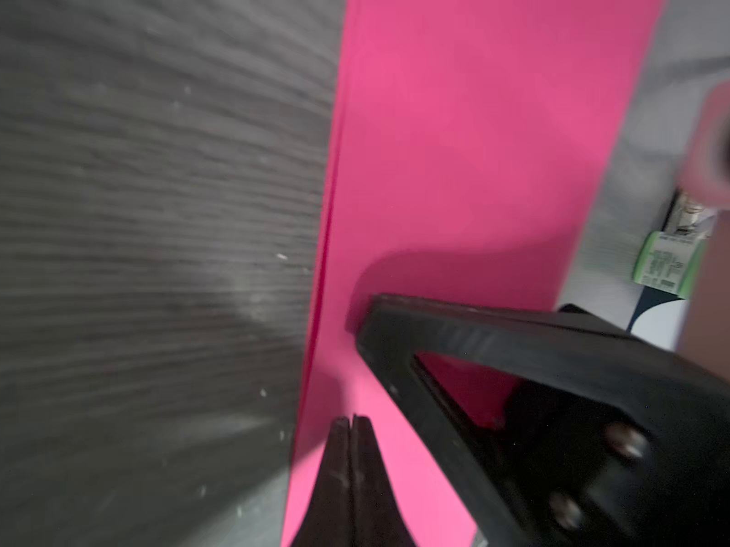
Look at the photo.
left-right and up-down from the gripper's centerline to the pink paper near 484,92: right by 1.4 inches; up by 3.5 inches
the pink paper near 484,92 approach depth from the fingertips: 1.1 inches
